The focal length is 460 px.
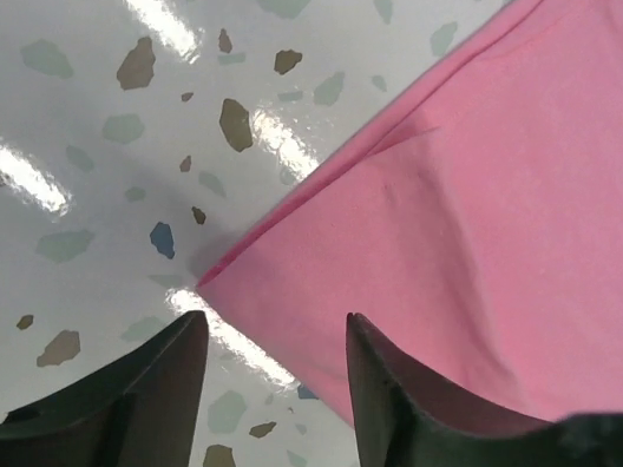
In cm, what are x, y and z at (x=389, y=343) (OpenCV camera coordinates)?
(1.9, 2.7, 11.3)

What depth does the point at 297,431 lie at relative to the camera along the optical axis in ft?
0.754

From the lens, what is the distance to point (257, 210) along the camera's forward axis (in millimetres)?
198

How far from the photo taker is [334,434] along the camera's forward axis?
237 millimetres

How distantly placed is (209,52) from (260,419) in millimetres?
168

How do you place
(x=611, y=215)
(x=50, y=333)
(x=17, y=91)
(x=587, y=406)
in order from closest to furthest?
1. (x=17, y=91)
2. (x=50, y=333)
3. (x=611, y=215)
4. (x=587, y=406)

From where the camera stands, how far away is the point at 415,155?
213 millimetres

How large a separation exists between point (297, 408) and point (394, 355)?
0.139 metres

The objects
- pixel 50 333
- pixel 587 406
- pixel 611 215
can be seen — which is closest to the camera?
pixel 50 333

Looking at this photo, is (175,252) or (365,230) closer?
(175,252)

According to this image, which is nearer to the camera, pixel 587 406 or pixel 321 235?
pixel 321 235

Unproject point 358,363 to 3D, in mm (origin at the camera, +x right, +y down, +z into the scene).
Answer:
(12, 33, 115)

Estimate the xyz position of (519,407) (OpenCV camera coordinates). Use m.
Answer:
(0.124, 0.104, 0.272)

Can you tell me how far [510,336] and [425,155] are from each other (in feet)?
0.387

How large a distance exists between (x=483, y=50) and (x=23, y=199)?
0.205 m

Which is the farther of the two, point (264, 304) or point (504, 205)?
point (504, 205)

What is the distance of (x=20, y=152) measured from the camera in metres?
0.167

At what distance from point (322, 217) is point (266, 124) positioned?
0.156ft

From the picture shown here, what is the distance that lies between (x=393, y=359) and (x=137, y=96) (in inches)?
5.40

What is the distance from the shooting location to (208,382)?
0.686 feet

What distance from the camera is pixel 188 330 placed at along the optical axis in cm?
11.9

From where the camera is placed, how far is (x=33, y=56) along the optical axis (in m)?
0.161

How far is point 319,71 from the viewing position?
192mm
